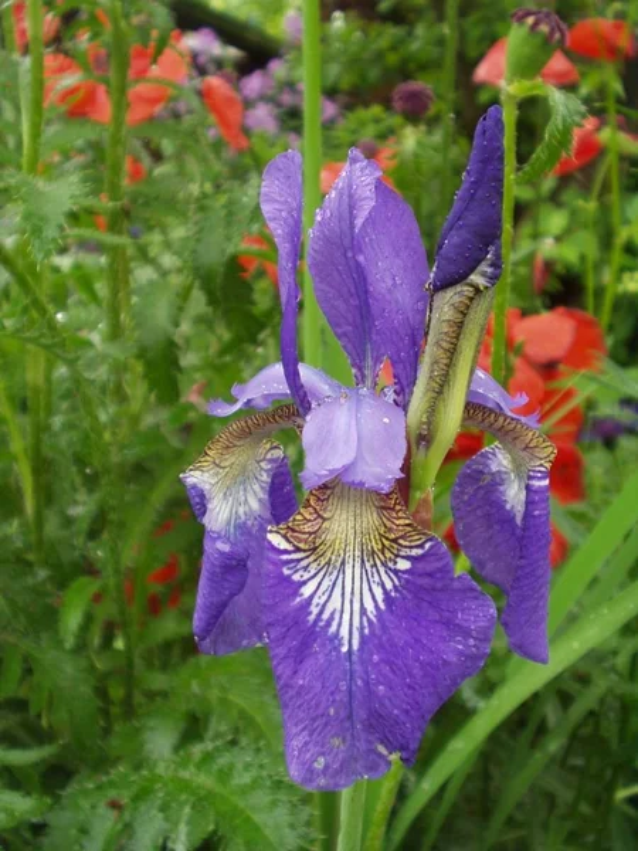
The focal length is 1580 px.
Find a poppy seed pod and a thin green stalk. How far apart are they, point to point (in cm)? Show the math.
Poppy seed pod: pixel (532, 41), depth ≈ 34.1 cm
Thin green stalk: pixel (506, 238), depth ≈ 33.0 cm
Difference in the image plane ≈ 4.5 cm
Depth difference = 34.1 - 33.0 = 1.1 cm
Straight-line distance = sqrt(difference in the image plane^2 + depth difference^2) = sqrt(4.5^2 + 1.1^2) = 4.6 cm
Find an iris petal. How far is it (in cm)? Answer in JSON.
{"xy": [363, 634], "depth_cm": 23.7}
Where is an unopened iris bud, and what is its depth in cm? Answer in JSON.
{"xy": [458, 302], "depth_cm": 26.2}
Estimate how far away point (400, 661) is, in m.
0.236
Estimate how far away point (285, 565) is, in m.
0.244
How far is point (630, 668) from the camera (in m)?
0.365
